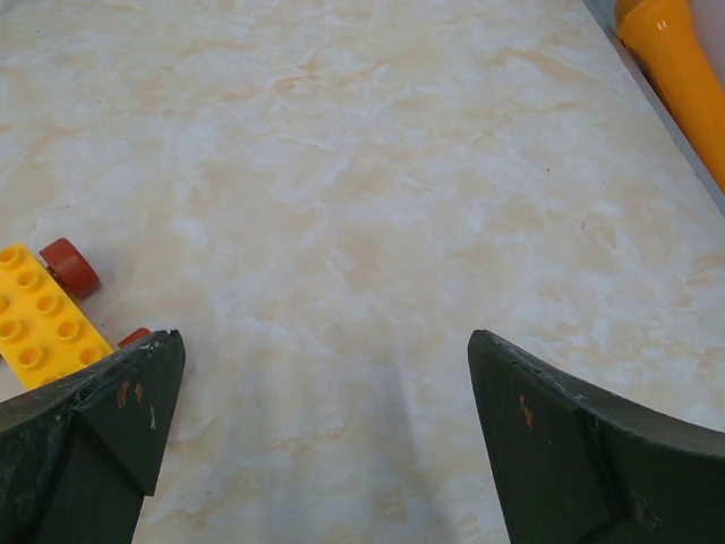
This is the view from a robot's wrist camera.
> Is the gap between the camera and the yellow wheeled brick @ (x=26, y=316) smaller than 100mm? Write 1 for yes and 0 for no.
0
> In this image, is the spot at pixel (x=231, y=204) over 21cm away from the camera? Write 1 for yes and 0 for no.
1
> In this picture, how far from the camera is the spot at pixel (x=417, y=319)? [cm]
23.5cm
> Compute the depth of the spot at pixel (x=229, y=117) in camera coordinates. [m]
0.298m
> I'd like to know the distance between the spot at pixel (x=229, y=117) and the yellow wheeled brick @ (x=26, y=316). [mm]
167mm
